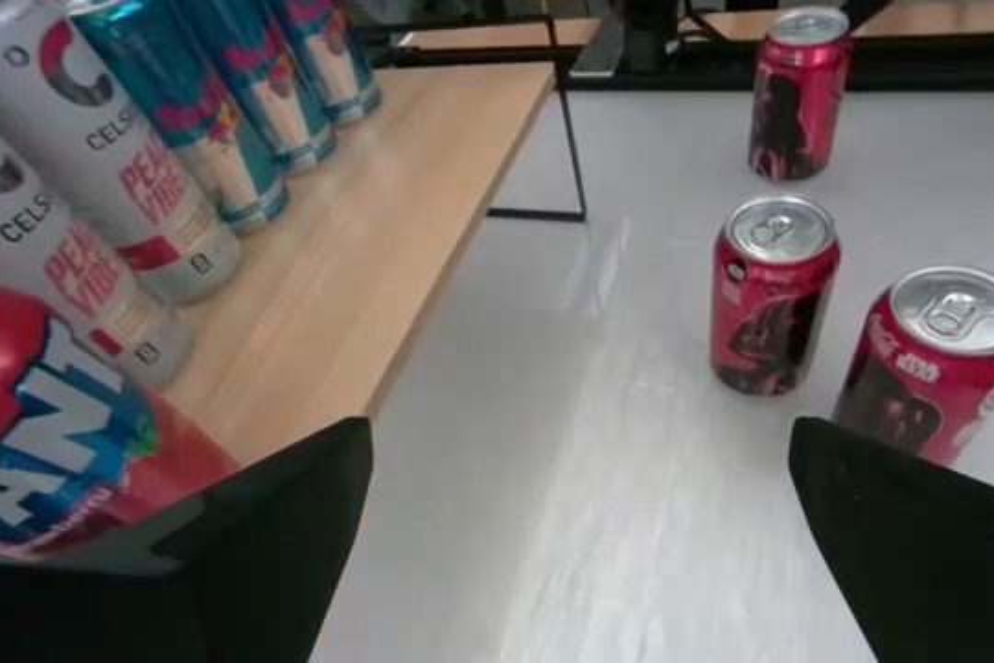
Scanning the image column by column from right to left, which do you reach first, the red Coca-Cola can @ (947, 339) or the blue can @ (133, 28)? -> the red Coca-Cola can
If the picture were flipped upside down, would the red Coca-Cola can @ (947, 339) be above the red cola can @ (803, 56)? -> yes
Suppose the gripper grabbed at its current spot and missed the blue can @ (133, 28); from the camera's view, was the miss to the right or left of the blue can @ (133, 28)? -> right
For someone facing the lens head-on, which arm, right or left, could reach the red Coca-Cola can @ (947, 339) without crossing their body? -> left
By the rule that equal-sized things look smaller with distance, which of two equal-sized objects at these positions would seem smallest, the red cola can @ (803, 56) or the red Coca-Cola can @ (947, 339)? -> the red cola can
